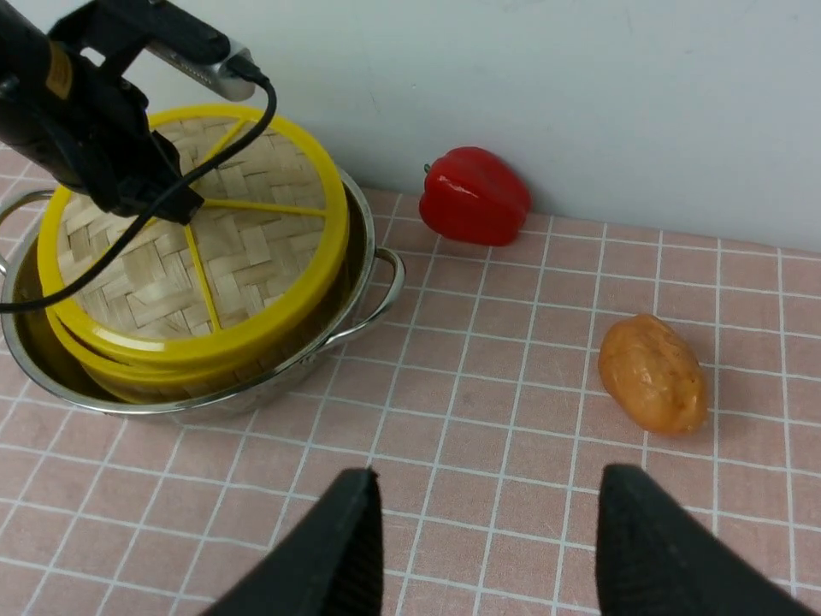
If this camera image were flipped horizontally once, which side of the red bell pepper seen at (475, 199) would the woven lid seen at (214, 283) be on: left or right?
(A) left
(B) right
B
When swapping the woven lid seen at (214, 283) and the red bell pepper seen at (475, 199), which object travels toward the right of the frame: the red bell pepper seen at (475, 199) or the woven lid seen at (214, 283)?
(A) the red bell pepper
(B) the woven lid
B
